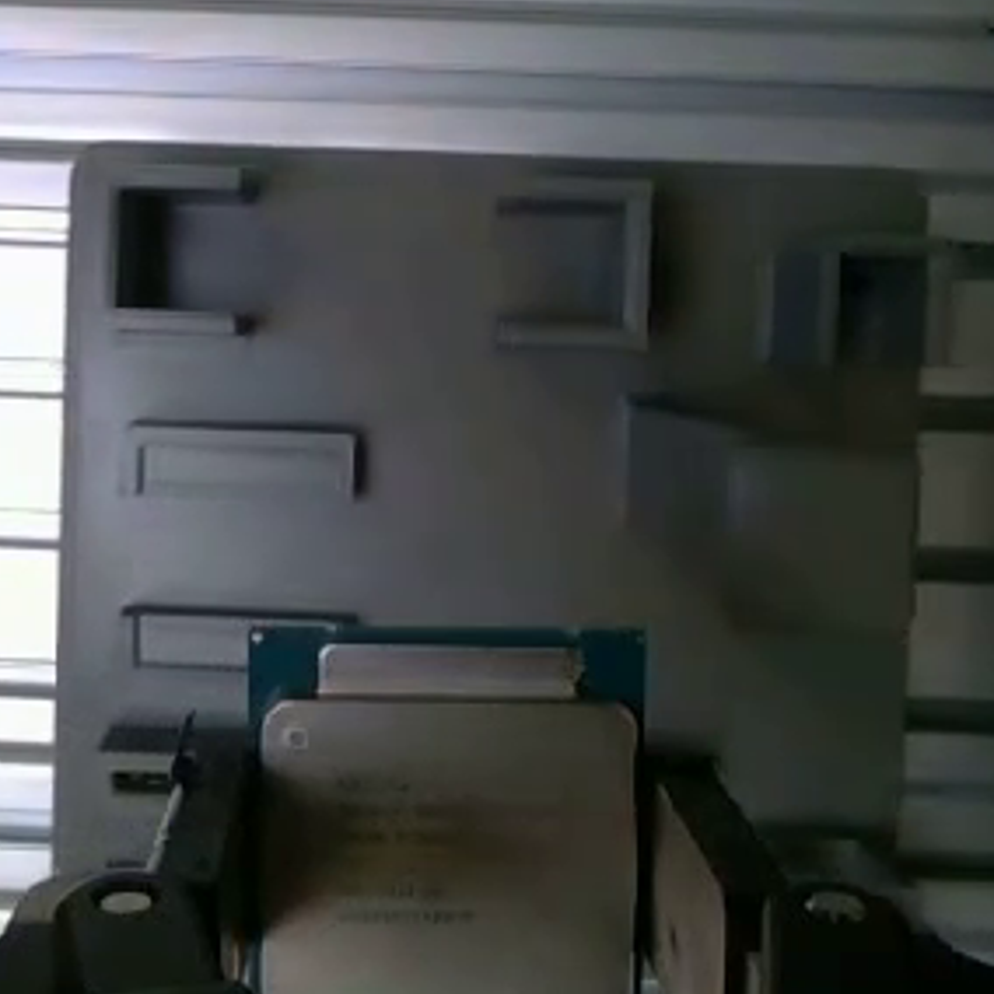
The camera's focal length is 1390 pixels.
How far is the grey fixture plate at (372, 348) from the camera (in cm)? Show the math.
Actual size: about 21.6 cm
Opposite edges: (63, 506), (910, 528)
Size in pixels = sqrt((910 - 63)^2 + (528 - 506)^2) = 847 px
Distance from the camera = focal length * actual size / size in pixels = 1390 * 21.6 / 847 = 35.4 cm
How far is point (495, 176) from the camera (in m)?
0.350
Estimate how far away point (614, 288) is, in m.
0.328
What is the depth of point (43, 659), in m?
0.364
